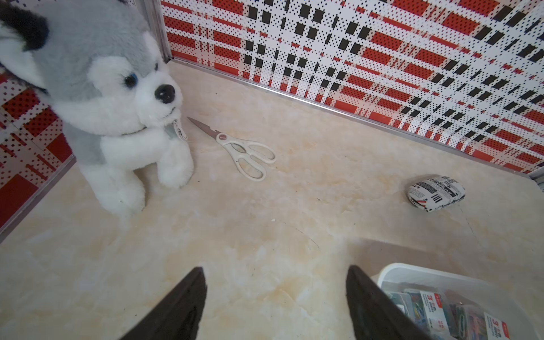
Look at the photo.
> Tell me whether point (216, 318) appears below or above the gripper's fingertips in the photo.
below
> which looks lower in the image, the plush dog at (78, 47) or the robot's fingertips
the robot's fingertips
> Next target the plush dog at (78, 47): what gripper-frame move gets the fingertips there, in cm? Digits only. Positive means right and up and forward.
(-14.5, 9.9, 10.0)
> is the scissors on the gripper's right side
no
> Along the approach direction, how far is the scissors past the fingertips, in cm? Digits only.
29.7
